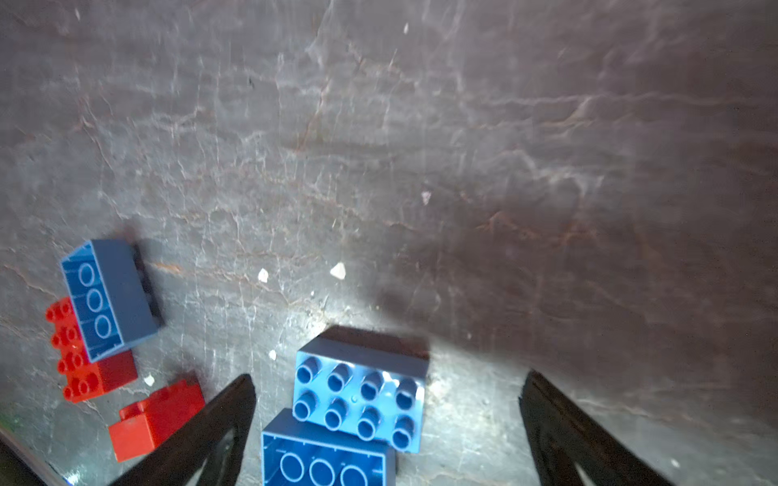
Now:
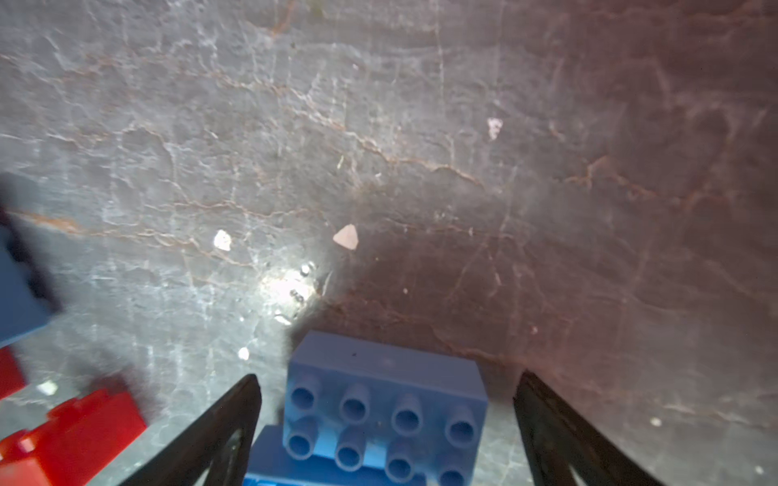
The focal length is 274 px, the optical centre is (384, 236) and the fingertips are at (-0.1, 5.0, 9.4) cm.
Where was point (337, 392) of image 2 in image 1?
[325, 372]
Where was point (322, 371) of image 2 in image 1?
[316, 357]
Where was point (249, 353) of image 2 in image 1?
[276, 355]
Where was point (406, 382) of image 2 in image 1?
[372, 368]
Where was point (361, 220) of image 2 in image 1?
[347, 259]
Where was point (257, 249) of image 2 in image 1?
[283, 280]
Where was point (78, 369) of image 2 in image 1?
[169, 366]
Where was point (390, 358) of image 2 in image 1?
[365, 354]
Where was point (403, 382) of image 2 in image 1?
[370, 368]
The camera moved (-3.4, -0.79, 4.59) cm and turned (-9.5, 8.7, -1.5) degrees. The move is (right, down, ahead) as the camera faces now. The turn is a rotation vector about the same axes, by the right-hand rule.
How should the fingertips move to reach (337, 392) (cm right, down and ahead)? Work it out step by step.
Match in image 1: (325, 372)
Lens distortion: small
With the camera's turn undone = (325, 372) rotated by (9.5, -8.7, 1.5) degrees = (282, 322)
Parallax in y = 322 − 392 = -70 px
Pixels from centre = 322 − 236 = 86 px
Depth = (focal length × move down − pixels from centre × move ahead) / parallax = (274 × (-0.79) − 86 × 4.59) / (-70) = (-216.46 − 394.74) / (-70) = -611.2 / (-70) = 8.7 cm
Right of the camera ≈ -1.5 cm
Down from the camera ≈ 4.7 cm
From the fingertips = (right, down, depth) − fingertips = (-1.5, 4.7, 8.7) − (-0.1, 5.0, 9.4) = (-1.4, -0.3, -0.7) cm
Between the fingers? yes
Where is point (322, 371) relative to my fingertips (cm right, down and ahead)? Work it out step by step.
Match in image 1: (316, 357)
Lens distortion: small
With the camera's turn undone = (316, 357) rotated by (9.5, -8.7, 1.5) degrees = (272, 308)
Parallax in y = 308 − 371 = -63 px
Pixels from centre = 308 − 236 = 72 px
Depth = (focal length × move down − pixels from centre × move ahead) / parallax = (274 × (-0.79) − 72 × 4.59) / (-63) = (-216.46 − 330.48) / (-63) = -546.94 / (-63) = 8.7 cm
Right of the camera ≈ -2.0 cm
Down from the camera ≈ 4.0 cm
From the fingertips = (right, down, depth) − fingertips = (-2.0, 4.0, 8.7) − (-0.1, 5.0, 9.4) = (-1.9, -1.0, -0.7) cm
Between the fingers? maybe
